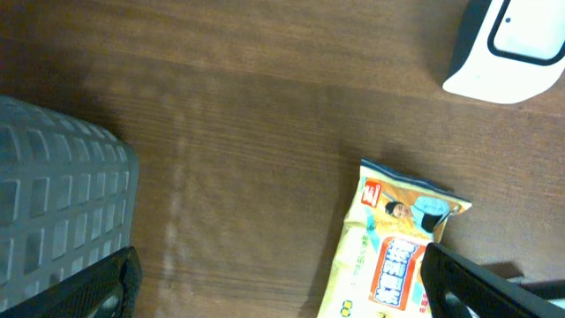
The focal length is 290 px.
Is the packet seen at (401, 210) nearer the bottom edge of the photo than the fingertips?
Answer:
no
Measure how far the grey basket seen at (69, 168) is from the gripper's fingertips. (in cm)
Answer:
19.5 cm
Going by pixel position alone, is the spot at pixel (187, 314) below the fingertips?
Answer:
yes
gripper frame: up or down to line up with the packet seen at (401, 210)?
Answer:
down
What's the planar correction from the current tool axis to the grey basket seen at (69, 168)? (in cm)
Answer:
15.7 cm to the left / 2.5 cm down
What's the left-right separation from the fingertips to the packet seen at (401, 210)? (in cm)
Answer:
12.7 cm to the right
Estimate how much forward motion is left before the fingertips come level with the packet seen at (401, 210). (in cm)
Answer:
18.3 cm
